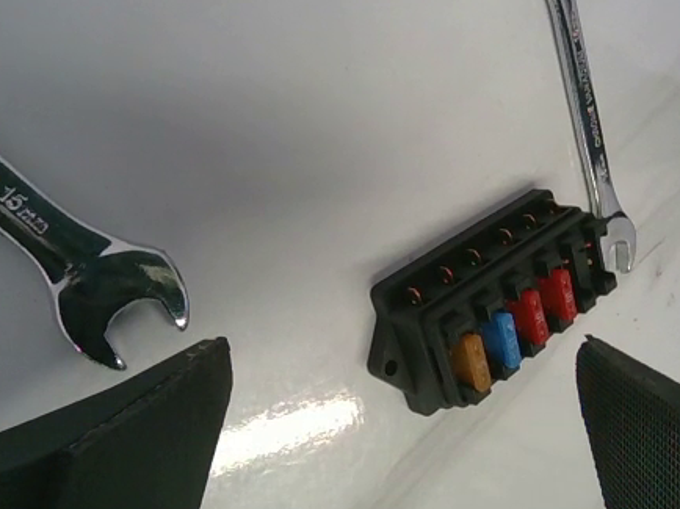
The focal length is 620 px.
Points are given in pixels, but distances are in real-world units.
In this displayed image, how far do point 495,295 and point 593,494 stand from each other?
0.17 m

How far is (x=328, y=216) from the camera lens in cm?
19.6

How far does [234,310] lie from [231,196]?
33 millimetres

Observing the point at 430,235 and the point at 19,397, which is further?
the point at 430,235

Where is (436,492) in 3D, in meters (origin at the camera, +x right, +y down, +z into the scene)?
(0.038, 0.093, 0.234)

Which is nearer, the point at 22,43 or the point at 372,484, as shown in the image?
the point at 22,43

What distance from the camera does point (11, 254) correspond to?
0.15 meters

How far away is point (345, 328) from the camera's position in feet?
0.67

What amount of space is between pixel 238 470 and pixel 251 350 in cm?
3.7

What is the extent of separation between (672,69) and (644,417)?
260mm

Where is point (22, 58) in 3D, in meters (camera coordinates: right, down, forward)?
(-0.072, -0.044, 0.148)

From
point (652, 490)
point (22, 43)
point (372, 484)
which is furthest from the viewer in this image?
point (372, 484)

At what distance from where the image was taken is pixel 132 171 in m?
0.16

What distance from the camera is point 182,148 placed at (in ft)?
0.56

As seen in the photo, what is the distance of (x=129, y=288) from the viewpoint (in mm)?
160

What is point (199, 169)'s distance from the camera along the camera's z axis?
6.78 inches

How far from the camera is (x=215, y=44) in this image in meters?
0.17

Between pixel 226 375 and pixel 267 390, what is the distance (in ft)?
0.15

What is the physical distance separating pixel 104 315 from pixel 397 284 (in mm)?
90

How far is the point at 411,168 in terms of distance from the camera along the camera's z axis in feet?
0.70

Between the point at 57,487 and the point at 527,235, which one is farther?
the point at 527,235

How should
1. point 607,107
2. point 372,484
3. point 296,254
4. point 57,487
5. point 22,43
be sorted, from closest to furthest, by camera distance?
point 57,487
point 22,43
point 296,254
point 372,484
point 607,107

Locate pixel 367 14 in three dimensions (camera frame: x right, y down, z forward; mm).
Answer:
(9, -76, 197)
